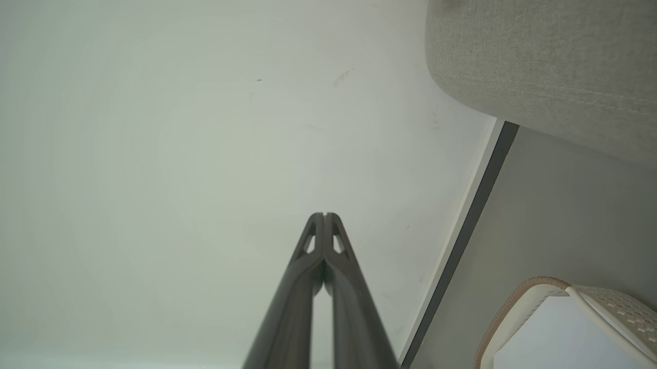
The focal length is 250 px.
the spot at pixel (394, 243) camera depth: 70 cm
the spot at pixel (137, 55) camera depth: 46 cm
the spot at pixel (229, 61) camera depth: 48 cm
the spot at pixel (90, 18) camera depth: 43 cm
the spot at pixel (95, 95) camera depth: 49 cm
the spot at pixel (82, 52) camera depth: 45 cm
